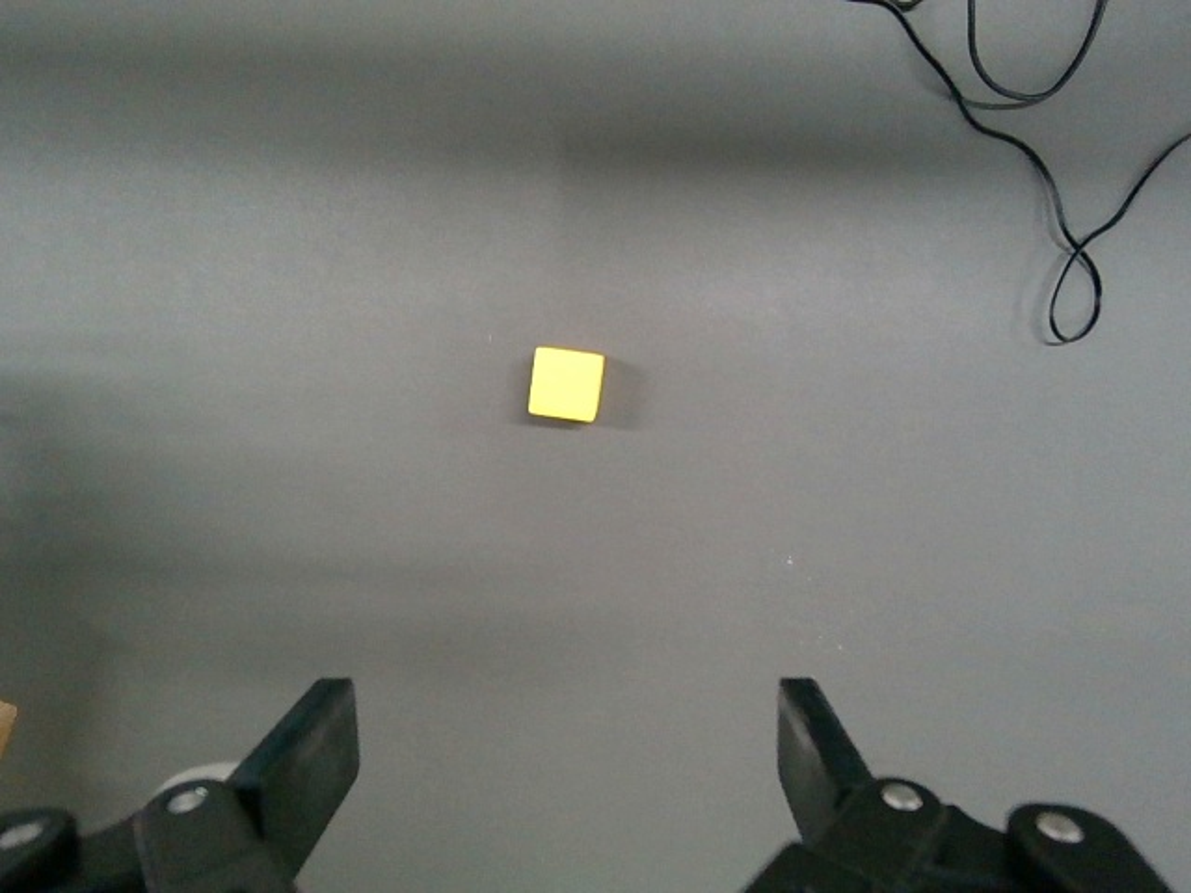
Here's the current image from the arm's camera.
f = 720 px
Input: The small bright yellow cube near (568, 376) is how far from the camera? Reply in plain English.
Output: Roughly 53.9 centimeters from the viewpoint.
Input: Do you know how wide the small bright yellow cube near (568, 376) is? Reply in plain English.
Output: 5.0 centimeters or so.
